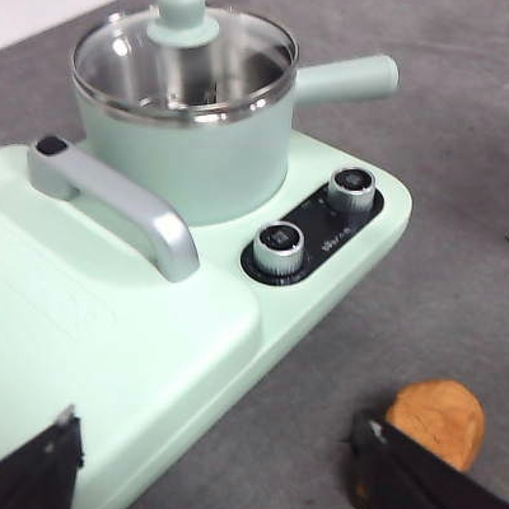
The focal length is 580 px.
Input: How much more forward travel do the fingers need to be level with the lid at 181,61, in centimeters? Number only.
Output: 31.6
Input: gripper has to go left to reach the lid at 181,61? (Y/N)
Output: Y
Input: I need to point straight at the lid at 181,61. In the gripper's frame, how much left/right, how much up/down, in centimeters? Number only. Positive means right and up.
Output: -2.6, 8.0
